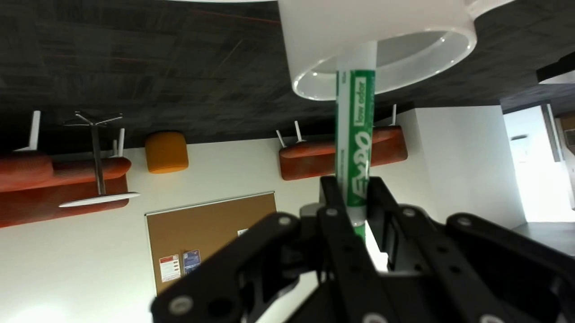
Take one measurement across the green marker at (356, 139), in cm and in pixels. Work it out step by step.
Actual span ≈ 1.6 cm
Edges: (336, 138), (371, 140)
Span in the image = √((371 − 336)² + (140 − 138)²) = 35 px
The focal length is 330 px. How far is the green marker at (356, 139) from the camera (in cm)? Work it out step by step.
Distance from the camera = focal length × actual span ÷ span in the image = 330 × 1.6 ÷ 35 = 15.1 cm
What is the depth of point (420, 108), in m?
4.48
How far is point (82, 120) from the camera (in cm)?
285.2
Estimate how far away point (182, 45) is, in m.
1.86
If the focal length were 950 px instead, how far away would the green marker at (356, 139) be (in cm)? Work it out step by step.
Distance from the camera = focal length × actual span ÷ span in the image = 950 × 1.6 ÷ 35 = 43.4 cm
